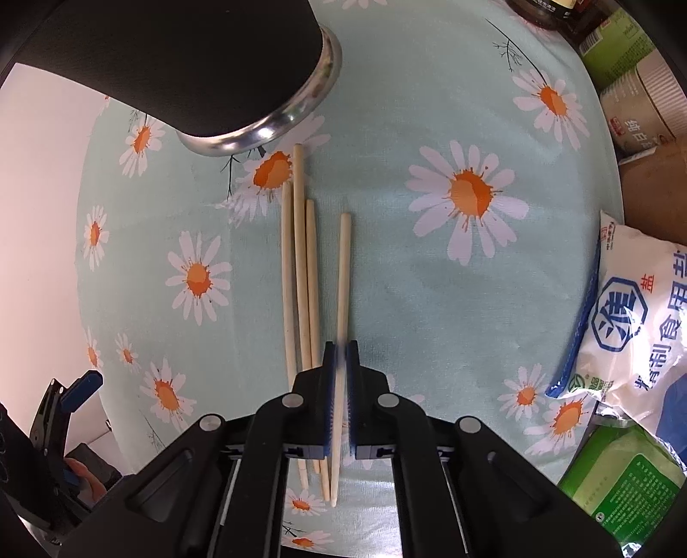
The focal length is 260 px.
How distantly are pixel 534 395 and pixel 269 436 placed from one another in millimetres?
143

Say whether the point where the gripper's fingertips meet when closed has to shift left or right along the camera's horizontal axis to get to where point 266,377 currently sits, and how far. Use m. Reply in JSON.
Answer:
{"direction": "left", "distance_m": 0.043}

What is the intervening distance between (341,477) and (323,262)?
0.448ft

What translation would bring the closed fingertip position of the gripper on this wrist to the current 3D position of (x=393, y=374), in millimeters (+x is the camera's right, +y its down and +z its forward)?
(25, 9, -4)

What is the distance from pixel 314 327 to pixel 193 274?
8.0 centimetres

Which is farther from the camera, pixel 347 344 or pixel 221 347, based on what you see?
pixel 221 347

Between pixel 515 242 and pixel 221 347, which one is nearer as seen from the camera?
pixel 515 242

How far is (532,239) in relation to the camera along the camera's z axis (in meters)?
0.10

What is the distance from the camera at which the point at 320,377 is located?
9.2 centimetres

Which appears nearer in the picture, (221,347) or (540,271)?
(540,271)

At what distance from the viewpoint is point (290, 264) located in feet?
0.41

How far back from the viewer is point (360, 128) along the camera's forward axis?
115 millimetres

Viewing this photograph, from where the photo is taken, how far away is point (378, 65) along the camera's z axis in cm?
10.8

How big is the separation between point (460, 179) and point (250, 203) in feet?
0.35

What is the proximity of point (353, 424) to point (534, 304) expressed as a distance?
0.11 m

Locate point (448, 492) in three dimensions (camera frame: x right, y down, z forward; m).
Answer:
(0.024, 0.046, 0.042)

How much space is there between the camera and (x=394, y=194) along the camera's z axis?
0.12 m

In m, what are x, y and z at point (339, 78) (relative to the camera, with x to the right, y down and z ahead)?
(-0.001, -0.114, 0.113)

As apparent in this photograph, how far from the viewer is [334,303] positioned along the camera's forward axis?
0.13 metres

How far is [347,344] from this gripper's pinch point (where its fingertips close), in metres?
0.01

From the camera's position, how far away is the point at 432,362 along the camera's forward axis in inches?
4.78

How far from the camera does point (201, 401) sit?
15.1cm

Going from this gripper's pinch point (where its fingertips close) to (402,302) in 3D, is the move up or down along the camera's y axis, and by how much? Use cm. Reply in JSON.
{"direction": "up", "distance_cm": 2.8}

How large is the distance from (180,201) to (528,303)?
20.6 cm

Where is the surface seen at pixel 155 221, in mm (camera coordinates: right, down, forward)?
(-124, -43, 142)
